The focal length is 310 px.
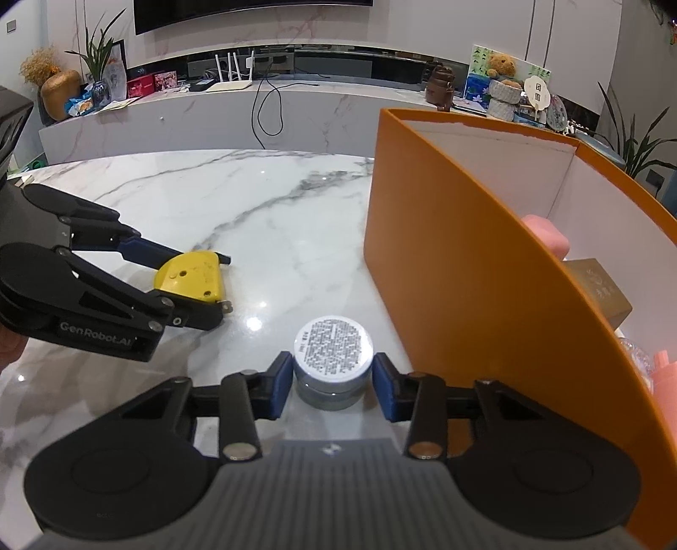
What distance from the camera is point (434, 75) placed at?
0.99 meters

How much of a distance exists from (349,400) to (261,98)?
1321mm

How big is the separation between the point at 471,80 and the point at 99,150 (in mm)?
2041

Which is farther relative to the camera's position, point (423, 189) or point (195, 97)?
point (195, 97)

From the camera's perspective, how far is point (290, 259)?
233 millimetres

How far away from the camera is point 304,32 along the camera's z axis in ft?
3.60

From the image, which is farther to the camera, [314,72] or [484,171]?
[314,72]

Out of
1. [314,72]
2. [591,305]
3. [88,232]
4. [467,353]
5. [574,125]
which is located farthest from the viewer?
[314,72]

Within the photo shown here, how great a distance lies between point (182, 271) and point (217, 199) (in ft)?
0.42

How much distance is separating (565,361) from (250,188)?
0.30m

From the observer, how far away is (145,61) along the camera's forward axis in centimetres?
122.2

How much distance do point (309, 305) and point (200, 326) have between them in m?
0.07

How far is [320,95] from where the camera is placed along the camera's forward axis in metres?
1.09

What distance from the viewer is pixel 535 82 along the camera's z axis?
0.97m

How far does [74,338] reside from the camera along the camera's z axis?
9.2 centimetres

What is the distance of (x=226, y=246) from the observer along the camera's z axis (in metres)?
0.24

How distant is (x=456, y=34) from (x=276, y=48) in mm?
828

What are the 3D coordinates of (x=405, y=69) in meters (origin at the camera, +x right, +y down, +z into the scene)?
(0.345, -1.031, 1.226)

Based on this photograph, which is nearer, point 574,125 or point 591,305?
point 591,305

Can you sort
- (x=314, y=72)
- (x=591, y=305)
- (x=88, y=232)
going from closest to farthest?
(x=591, y=305)
(x=88, y=232)
(x=314, y=72)

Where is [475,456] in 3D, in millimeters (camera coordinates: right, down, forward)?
(28, 34, 52)

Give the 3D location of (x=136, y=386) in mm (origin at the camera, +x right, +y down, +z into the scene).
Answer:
(-115, 58, 152)

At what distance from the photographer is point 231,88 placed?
1.12m
